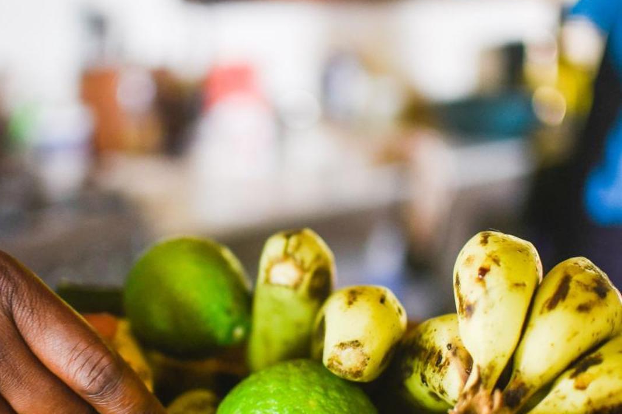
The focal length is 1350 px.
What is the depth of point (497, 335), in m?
0.53
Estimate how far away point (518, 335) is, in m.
0.54
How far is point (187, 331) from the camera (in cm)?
64.5
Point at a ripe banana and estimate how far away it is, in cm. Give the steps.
Location: (494, 299)
Endpoints: (483, 386), (501, 234)
Apparent size = √((501 - 483)² + (386 - 234)²) = 153 px
True size ≈ 6.1 cm
Distance = focal length · true size / apparent size = 1350 · 6.1 / 153 = 53.8 cm
